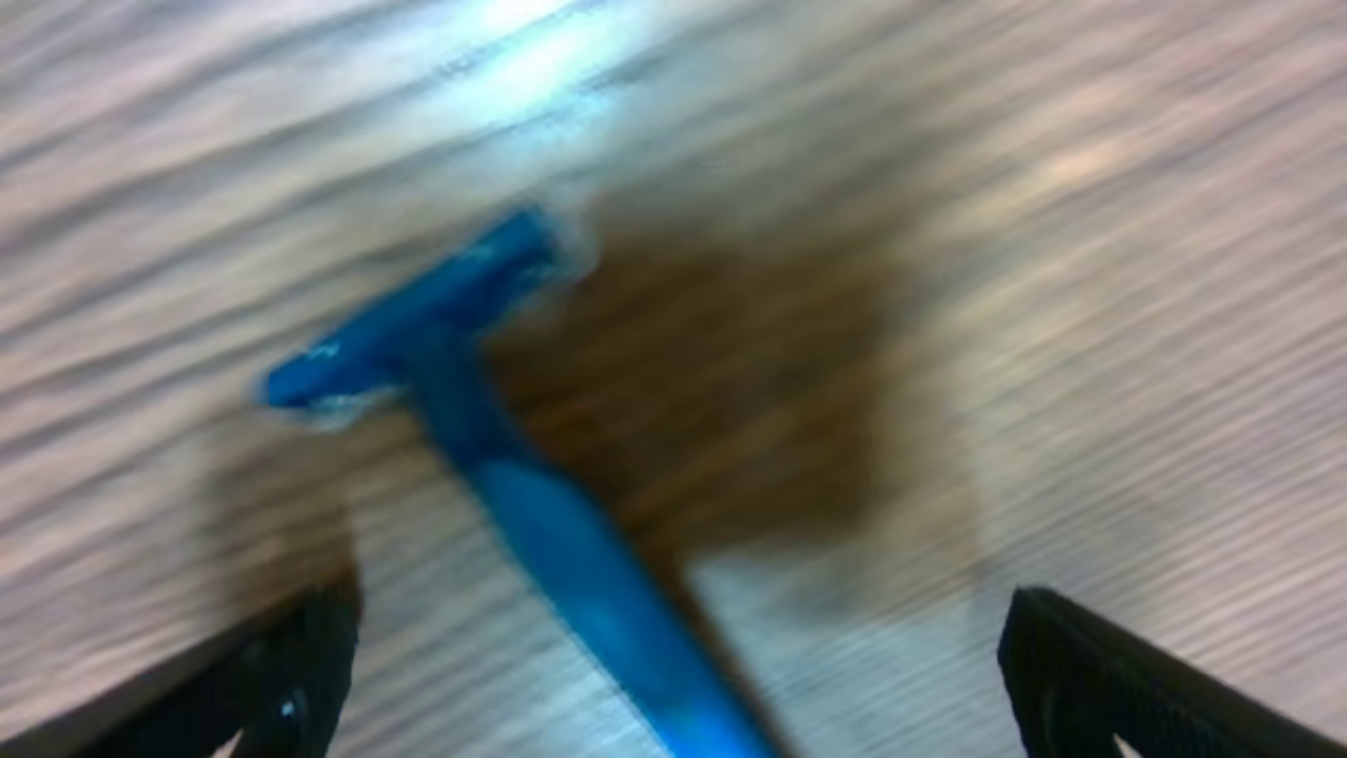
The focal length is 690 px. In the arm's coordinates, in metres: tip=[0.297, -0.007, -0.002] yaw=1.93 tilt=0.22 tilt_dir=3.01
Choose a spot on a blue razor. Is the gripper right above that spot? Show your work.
Blue razor: at (405, 348)
Where the gripper would land: (665, 627)
Error right in the picture ~ -0.032 m
Error up in the picture ~ 0.039 m
Picture right, in the arm's axes = (cos(yaw), sin(yaw)) = (cos(1.93), sin(1.93)) = (-0.352, 0.936)
Picture up, in the arm's axes = (-sin(yaw), cos(yaw)) = (-0.936, -0.352)
Move = error right * picture right + error up * picture up = -0.032 * (-0.352, 0.936) + 0.039 * (-0.936, -0.352) = (-0.025, -0.044) m
Goal = tip + move = (0.297, -0.007) + (-0.025, -0.044) = (0.272, -0.051) m
Distance to move = sqrt((-0.025)**2 + (-0.044)**2) = 0.051 m
Lined up (within 0.02 m)? 0.051 >= 0.02, so no
